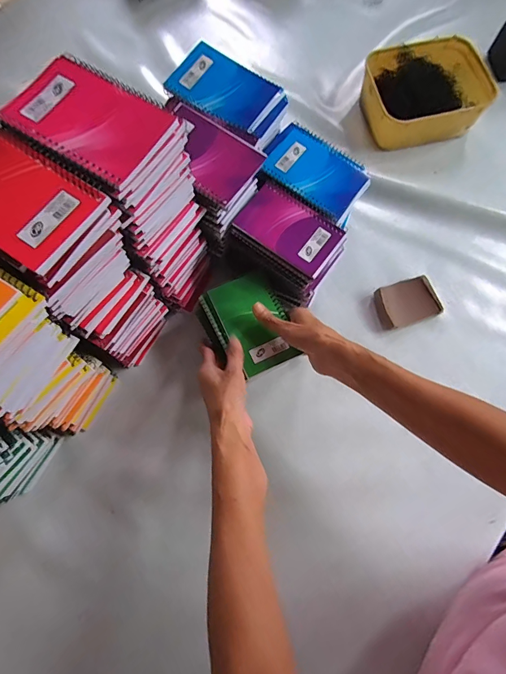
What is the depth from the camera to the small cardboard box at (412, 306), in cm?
54.4
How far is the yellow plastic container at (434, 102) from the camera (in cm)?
63.1
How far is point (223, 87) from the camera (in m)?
0.45
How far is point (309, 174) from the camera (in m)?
0.49
